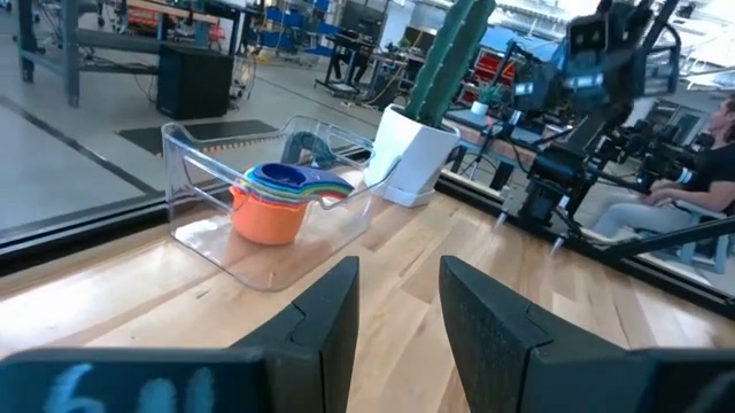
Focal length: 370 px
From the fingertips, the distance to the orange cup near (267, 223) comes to 299 mm.
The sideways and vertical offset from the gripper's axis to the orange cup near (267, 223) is 118 mm to the left and 89 mm down.
